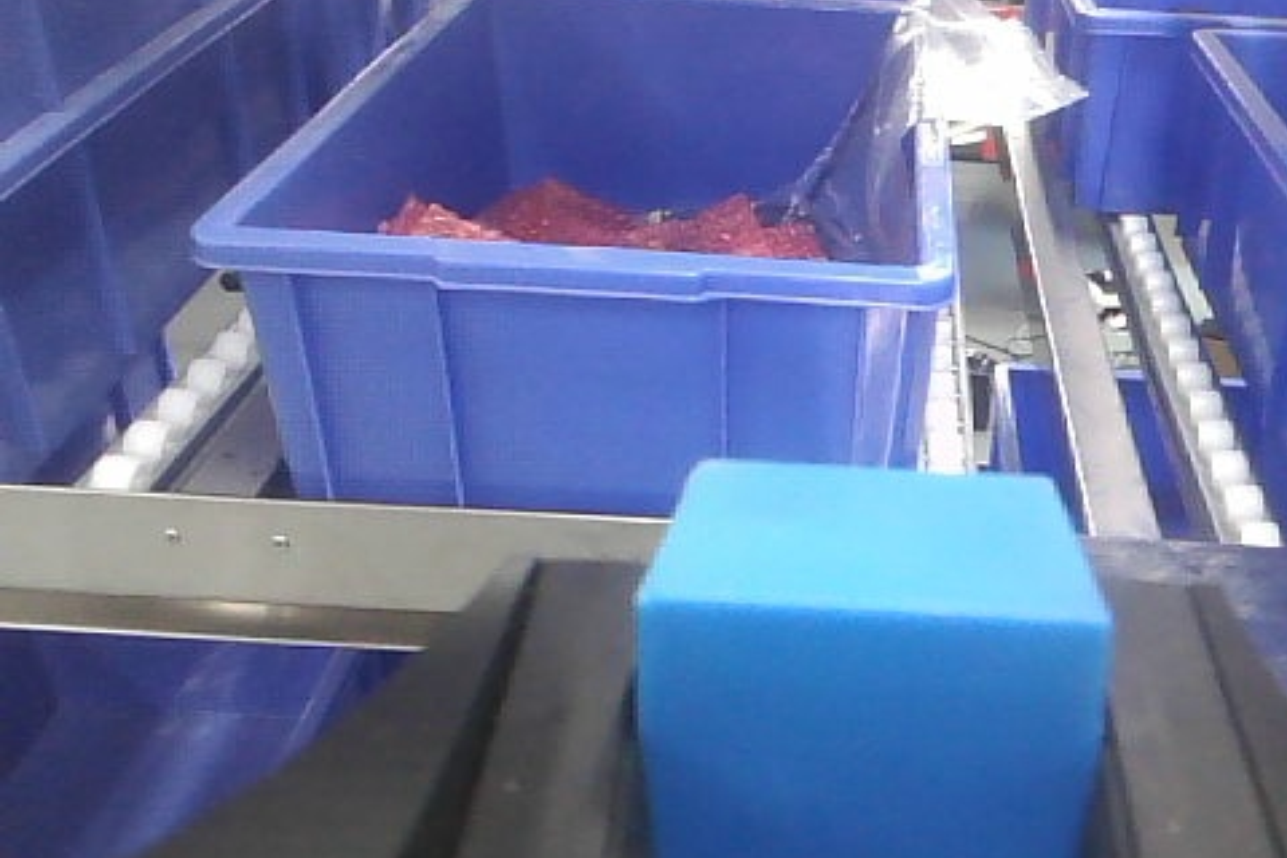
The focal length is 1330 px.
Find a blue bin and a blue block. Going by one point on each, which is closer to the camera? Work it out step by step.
Blue bin: at (473, 374), depth ≈ 64.5 cm
Blue block: at (872, 647), depth ≈ 9.1 cm
Comparison: 9.1 < 64.5
Closer to the camera: blue block
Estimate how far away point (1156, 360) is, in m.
0.925
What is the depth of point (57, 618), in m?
0.734
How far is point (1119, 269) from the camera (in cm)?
106.5
